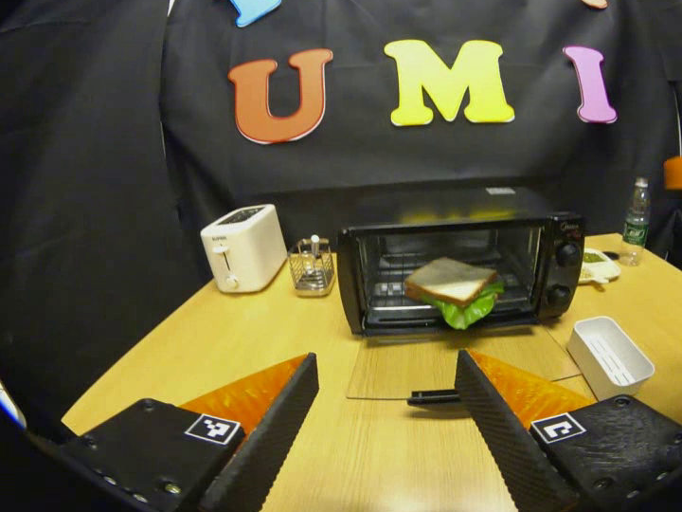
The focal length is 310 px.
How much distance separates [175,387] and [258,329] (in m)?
0.181

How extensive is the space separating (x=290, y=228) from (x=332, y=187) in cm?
16.7

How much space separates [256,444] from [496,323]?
0.383 meters

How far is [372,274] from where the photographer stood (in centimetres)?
46.0

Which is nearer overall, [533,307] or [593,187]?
[533,307]

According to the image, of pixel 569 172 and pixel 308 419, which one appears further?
pixel 569 172

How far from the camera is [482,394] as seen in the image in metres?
0.101

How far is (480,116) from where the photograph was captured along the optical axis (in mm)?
613

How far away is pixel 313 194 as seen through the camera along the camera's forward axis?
743 mm

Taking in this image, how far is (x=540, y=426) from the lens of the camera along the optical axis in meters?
0.062

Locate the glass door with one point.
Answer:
(441, 359)

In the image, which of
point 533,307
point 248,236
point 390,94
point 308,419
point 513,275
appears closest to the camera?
point 308,419

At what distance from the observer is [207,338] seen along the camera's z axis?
45.7 cm

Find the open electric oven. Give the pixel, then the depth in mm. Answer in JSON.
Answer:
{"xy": [457, 214], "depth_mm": 348}

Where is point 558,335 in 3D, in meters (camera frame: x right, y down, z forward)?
(0.296, 0.137, 0.330)

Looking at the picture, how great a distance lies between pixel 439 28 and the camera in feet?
1.803

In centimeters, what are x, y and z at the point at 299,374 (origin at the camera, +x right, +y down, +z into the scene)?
(-2.0, 6.0, 12.7)

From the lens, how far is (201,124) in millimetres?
727

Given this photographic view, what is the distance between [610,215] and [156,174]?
1.338m
